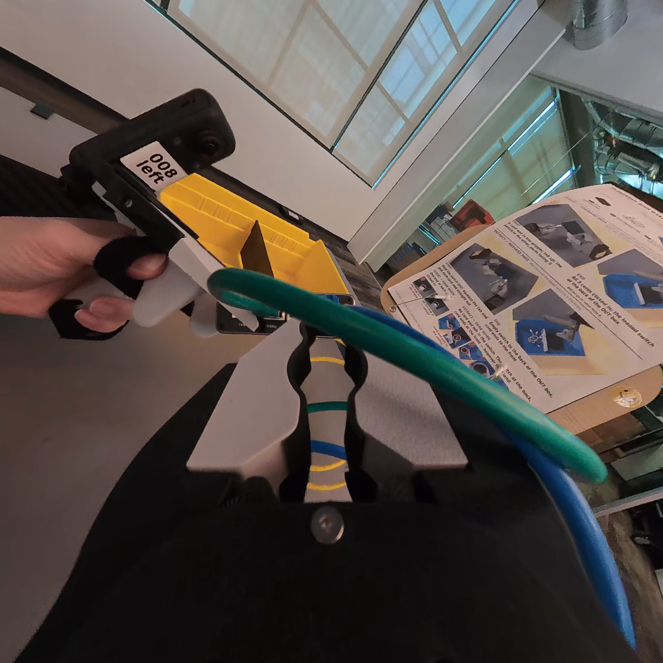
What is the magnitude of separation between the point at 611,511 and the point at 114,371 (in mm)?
4155

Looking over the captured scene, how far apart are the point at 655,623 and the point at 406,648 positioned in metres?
4.18

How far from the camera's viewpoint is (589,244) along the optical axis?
1.317 ft

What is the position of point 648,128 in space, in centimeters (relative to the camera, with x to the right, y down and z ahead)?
(288.5, -184.4, 253.3)

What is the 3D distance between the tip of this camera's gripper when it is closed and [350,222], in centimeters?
368.1

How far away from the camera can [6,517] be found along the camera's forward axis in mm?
180

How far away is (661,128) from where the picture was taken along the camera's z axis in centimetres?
243.6

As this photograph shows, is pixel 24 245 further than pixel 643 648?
No

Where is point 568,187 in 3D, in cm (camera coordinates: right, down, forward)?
(396.3, -240.8, 465.7)

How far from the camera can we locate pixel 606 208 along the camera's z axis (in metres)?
0.43

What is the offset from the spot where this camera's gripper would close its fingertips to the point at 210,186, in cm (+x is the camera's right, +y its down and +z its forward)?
(-19.1, -21.9, 28.9)

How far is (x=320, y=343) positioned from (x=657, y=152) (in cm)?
408.6

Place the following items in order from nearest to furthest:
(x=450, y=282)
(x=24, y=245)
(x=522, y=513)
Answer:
(x=522, y=513) → (x=24, y=245) → (x=450, y=282)

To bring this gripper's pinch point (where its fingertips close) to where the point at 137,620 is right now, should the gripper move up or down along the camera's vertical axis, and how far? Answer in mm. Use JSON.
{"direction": "down", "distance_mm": 53}

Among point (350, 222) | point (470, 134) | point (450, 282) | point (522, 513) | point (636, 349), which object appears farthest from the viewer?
point (350, 222)

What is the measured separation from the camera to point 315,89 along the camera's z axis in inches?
96.49

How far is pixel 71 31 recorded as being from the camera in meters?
1.71

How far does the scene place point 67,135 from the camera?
0.46 metres

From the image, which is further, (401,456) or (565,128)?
(565,128)

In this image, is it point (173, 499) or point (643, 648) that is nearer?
point (173, 499)

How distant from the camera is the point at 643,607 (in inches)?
91.52

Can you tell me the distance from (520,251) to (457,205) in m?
4.36

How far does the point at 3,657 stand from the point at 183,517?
22.4 cm

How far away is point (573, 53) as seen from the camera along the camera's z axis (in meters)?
2.37

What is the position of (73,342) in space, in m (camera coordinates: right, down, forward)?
(-0.249, 0.010, 0.269)

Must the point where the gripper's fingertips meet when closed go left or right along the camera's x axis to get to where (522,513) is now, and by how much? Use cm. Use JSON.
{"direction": "right", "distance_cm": 4.0}

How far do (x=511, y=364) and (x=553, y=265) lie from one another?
0.16 m
